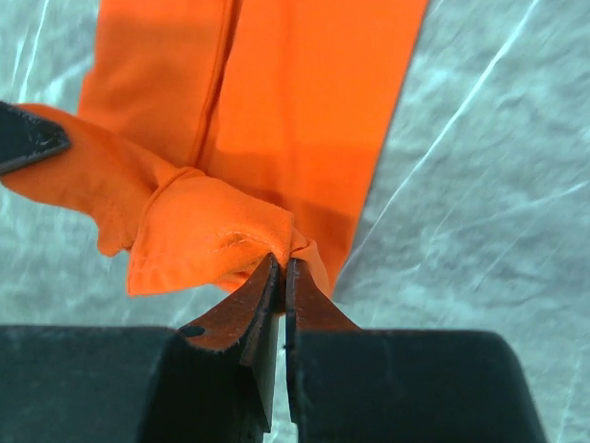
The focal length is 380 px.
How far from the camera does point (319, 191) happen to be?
24.7 centimetres

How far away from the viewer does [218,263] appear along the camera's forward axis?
0.156 meters

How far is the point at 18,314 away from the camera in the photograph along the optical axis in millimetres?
329

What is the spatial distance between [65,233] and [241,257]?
0.729 ft

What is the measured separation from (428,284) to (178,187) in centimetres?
16.7

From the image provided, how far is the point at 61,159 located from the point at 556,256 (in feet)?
0.939

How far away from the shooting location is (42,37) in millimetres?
281

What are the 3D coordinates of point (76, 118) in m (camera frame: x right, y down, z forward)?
(-0.119, -0.056, 0.204)

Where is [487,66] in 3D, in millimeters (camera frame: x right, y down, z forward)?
(114, -91, 219)

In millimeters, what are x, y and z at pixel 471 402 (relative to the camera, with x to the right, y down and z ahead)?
(14, 14, 30)

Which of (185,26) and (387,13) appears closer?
(387,13)

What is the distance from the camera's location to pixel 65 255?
1.007ft

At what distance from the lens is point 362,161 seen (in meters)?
0.239

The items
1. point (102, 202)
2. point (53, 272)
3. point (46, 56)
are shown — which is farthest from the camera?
point (53, 272)

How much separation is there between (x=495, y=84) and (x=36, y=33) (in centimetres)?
32.5

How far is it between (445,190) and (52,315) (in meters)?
0.327

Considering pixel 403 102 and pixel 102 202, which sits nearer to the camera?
pixel 102 202

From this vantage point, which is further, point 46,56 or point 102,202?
point 46,56

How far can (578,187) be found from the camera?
8.59 inches

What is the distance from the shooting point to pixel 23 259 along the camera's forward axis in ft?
1.042

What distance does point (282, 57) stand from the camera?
23.6 centimetres

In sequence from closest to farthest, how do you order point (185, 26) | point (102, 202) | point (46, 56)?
1. point (102, 202)
2. point (185, 26)
3. point (46, 56)

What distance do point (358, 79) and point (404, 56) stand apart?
2.9 centimetres
